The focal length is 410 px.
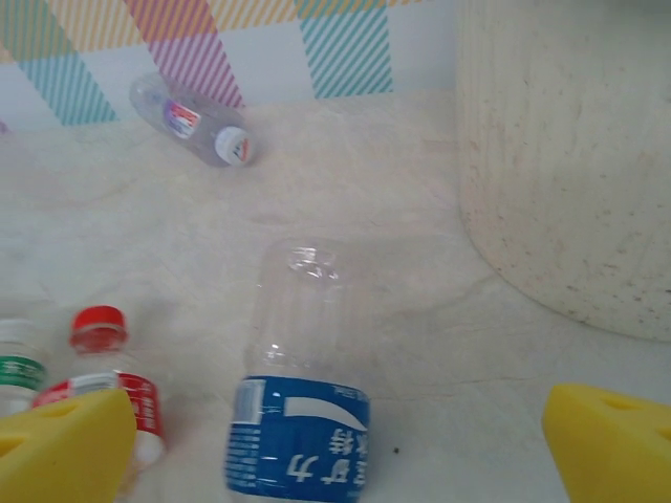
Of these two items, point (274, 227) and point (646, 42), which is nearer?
point (646, 42)

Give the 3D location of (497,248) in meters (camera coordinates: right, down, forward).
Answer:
(0.101, -0.002, 0.250)

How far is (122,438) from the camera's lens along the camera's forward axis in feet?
0.292

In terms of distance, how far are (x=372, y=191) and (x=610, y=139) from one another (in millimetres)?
204

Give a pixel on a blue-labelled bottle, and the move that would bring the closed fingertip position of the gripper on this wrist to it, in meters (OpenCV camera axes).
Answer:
[304,367], offset (-0.013, 0.017, 0.095)

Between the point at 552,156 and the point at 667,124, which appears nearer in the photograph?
the point at 667,124

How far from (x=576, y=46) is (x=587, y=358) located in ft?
0.533

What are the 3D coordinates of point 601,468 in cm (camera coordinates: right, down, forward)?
(5.0, 4.0, 7.5)

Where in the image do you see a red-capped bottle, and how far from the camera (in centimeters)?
[105, 362], 25.6 centimeters

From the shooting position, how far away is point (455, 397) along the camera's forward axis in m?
0.223

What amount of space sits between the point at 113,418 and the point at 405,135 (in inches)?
13.73

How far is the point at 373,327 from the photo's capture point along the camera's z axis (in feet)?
0.853

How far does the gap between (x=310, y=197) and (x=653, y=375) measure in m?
0.256

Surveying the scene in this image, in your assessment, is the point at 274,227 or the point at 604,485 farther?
the point at 274,227

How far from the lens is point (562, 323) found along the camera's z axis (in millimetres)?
238

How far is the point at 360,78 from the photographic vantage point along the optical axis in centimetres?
44.2

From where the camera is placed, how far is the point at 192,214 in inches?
14.33

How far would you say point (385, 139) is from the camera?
384 mm

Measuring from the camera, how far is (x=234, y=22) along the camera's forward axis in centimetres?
41.6
